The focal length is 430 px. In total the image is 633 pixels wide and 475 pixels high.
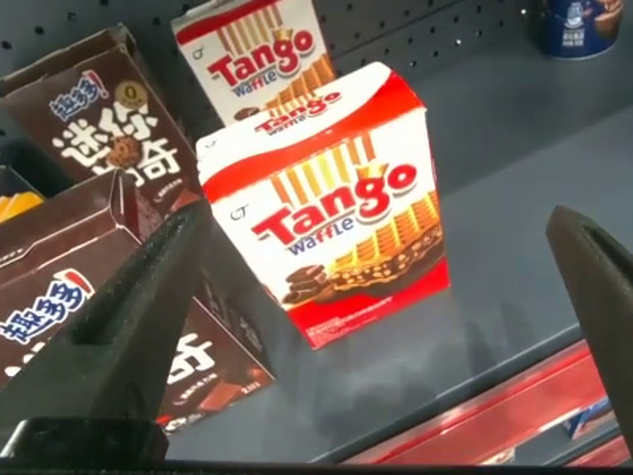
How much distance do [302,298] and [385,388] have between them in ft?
0.237

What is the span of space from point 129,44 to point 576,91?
0.352 m

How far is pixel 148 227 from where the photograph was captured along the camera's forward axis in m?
0.179

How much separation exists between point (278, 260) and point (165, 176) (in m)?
0.191

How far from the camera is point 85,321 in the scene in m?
0.083

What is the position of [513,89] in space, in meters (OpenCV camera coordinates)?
(0.178, -0.133, 0.378)

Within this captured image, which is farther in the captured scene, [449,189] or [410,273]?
[449,189]

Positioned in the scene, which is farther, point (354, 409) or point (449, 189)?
point (449, 189)

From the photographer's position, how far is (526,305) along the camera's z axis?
0.250 meters

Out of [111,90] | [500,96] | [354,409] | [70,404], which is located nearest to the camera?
[70,404]

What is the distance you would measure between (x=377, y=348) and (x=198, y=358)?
0.105m

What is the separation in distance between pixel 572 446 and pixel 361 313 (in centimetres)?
44.8

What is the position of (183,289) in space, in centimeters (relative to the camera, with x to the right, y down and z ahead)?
(-3.2, 1.3, 10.6)

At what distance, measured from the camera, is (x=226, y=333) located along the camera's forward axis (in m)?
0.220

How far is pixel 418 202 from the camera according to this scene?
0.704 ft

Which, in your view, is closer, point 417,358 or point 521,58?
point 417,358

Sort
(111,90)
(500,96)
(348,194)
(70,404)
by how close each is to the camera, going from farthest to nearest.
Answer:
(500,96)
(111,90)
(348,194)
(70,404)

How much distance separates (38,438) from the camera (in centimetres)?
6.3

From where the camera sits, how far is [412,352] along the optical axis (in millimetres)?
254

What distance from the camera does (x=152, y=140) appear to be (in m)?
0.335

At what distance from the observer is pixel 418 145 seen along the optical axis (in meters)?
0.190

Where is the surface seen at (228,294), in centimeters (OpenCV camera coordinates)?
(-6.3, 4.2, 32.2)
